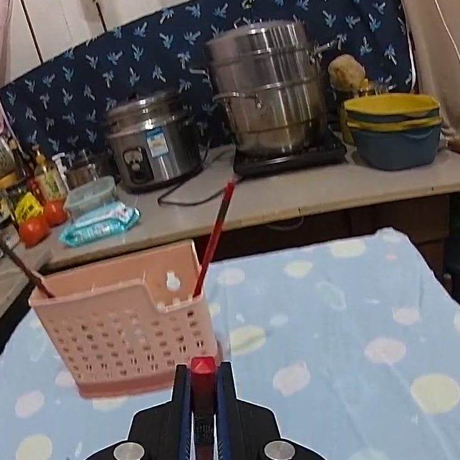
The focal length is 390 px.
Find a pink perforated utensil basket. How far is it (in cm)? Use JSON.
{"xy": [121, 320], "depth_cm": 39.5}
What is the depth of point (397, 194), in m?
0.679
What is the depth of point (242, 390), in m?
0.412
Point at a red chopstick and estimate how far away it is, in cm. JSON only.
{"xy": [203, 269], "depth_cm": 40.6}
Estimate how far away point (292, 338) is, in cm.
45.9
